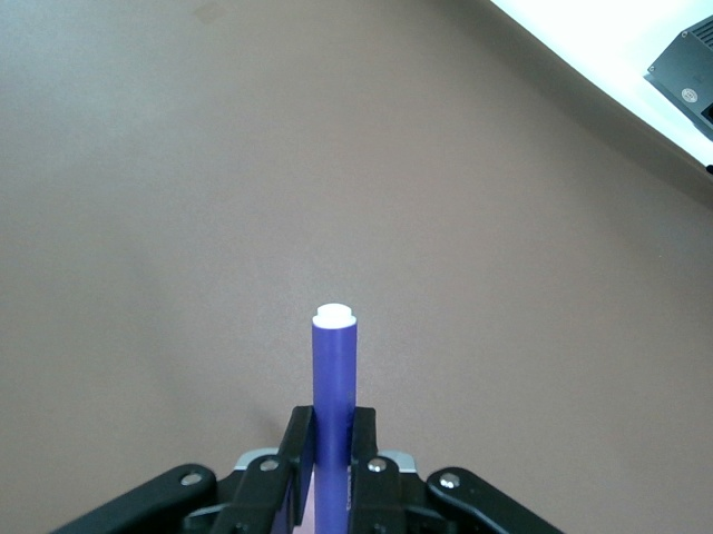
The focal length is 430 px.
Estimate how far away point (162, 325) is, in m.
0.31
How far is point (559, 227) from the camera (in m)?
0.38
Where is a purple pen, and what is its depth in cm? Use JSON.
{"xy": [333, 413], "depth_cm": 14.9}
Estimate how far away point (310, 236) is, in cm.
34.7
